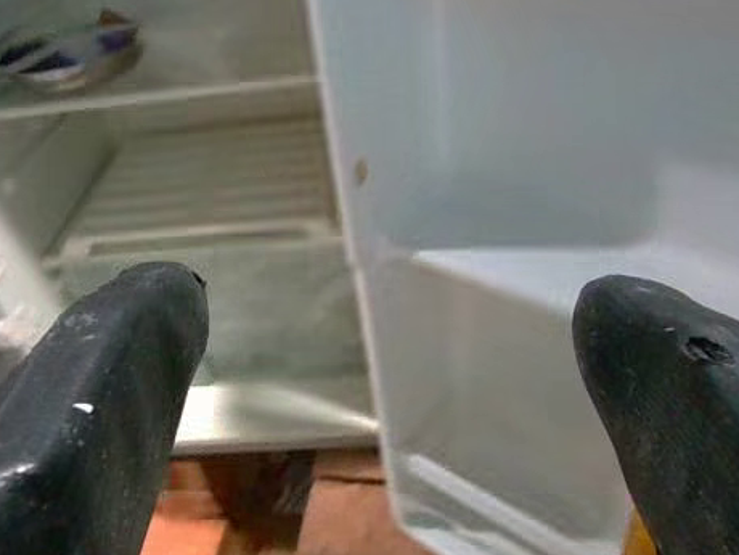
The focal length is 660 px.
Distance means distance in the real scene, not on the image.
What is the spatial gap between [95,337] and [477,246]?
0.36 m

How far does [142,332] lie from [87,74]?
0.63 m

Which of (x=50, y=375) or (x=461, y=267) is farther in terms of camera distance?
(x=461, y=267)

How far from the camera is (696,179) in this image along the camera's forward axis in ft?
1.09

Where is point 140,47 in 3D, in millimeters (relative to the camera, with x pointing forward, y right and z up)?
(631, -230, 230)

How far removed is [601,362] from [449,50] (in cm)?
32.5

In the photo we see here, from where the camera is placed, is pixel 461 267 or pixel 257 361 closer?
pixel 461 267

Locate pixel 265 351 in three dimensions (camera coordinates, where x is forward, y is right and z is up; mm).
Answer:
(806, -131, -93)

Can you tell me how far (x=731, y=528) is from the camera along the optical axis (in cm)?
6.7

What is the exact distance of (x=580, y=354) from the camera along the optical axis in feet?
0.35

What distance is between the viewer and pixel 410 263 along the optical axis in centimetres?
42.6

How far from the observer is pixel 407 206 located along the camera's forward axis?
1.423 feet

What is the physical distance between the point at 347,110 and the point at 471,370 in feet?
0.75

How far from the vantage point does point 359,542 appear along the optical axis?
72.4 centimetres

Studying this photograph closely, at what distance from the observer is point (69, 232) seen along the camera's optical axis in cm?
73.0

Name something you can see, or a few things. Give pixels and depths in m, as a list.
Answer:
- metal bowl (69, 50): 0.640 m

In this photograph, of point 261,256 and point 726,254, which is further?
point 261,256

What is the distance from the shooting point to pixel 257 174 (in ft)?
2.51
